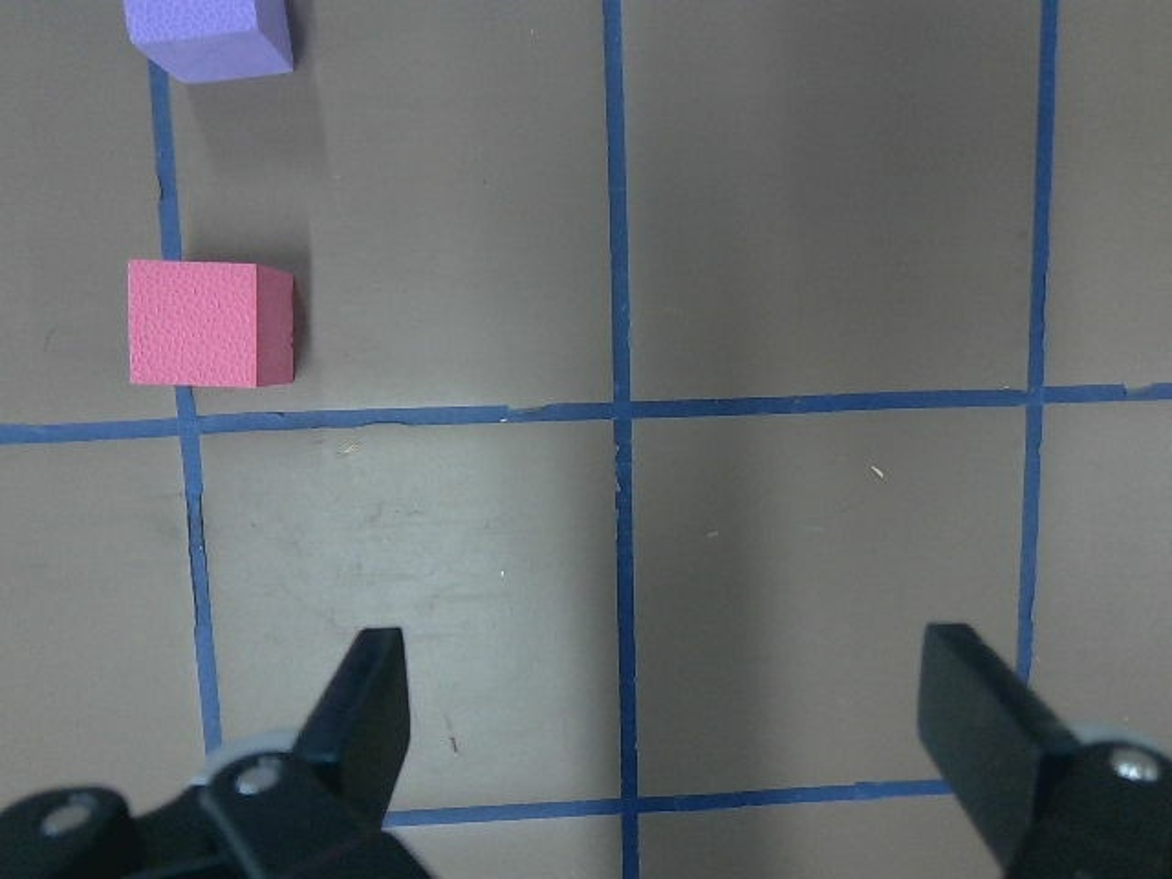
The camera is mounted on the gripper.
### Determine the distance from the red-pink block @ (209, 323) to the purple block @ (209, 35). I need it in inches.
5.2

### Determine the physical width of the red-pink block @ (209, 323). I need it in inches.
3.1

